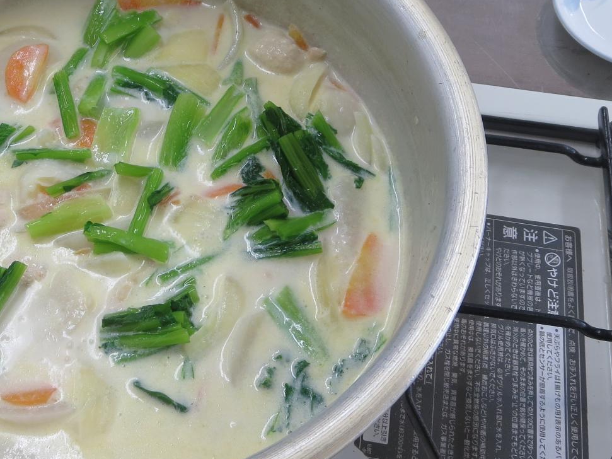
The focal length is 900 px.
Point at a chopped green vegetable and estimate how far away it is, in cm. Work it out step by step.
Pixel: (296, 158)
Edge pixels: (268, 103), (321, 209)
Size in pixels = √((321 − 268)² + (209 − 103)²) = 119 px
Real size ≈ 6.1 cm
Distance from the camera = focal length × real size / size in pixels = 900 × 6.1 / 119 = 46.1 cm
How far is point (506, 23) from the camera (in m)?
0.528
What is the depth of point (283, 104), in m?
0.491
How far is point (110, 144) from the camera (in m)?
0.477
